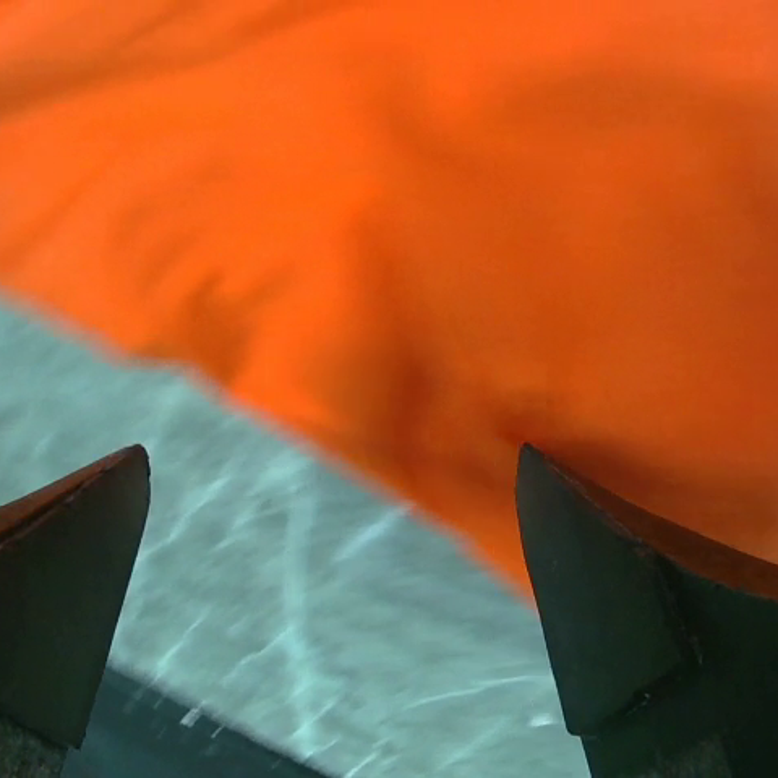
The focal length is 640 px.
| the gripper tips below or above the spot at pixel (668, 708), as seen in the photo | Above. |
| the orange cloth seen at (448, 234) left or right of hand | Right. |
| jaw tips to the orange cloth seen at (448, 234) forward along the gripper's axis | 2.1 in. |
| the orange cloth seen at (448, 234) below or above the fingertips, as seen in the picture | Above. |
